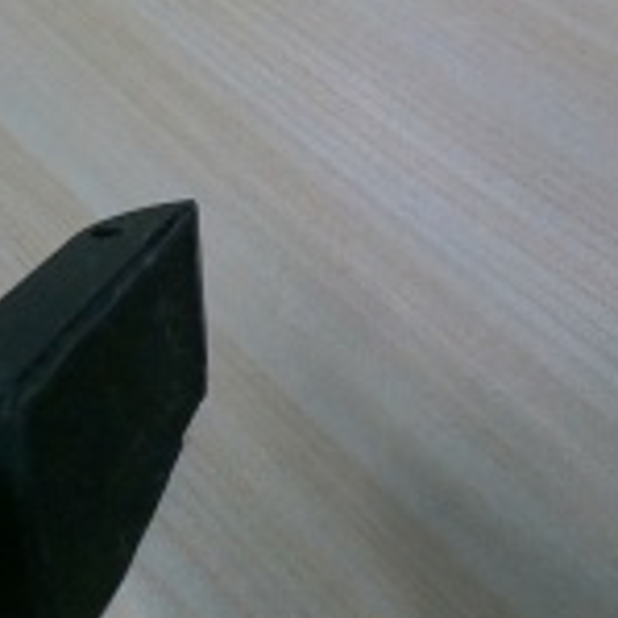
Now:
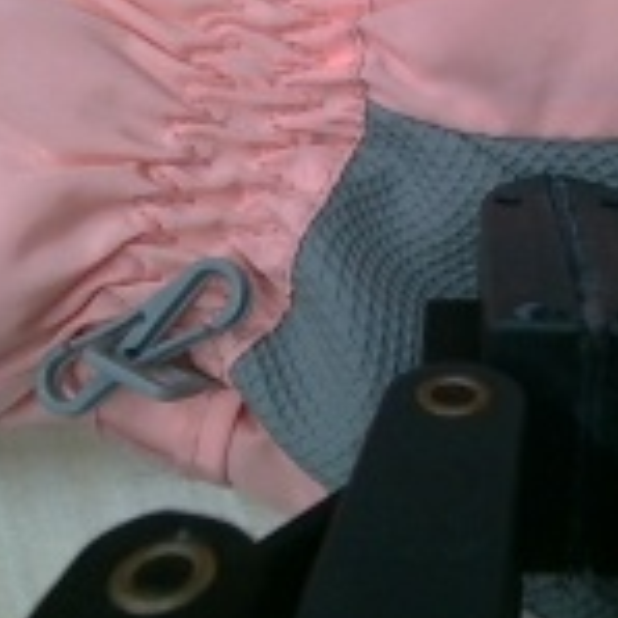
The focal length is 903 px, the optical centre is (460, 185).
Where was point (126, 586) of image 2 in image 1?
on the gripper
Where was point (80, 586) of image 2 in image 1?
on the gripper
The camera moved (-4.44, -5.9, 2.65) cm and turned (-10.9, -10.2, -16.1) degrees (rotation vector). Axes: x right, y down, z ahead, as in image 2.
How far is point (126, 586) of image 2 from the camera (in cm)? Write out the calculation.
In image 1: it moves with the camera, so can't triangulate
Depth by eye ≈ 5.5 cm
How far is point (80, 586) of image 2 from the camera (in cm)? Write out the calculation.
In image 1: it moves with the camera, so can't triangulate
Depth by eye ≈ 5.4 cm
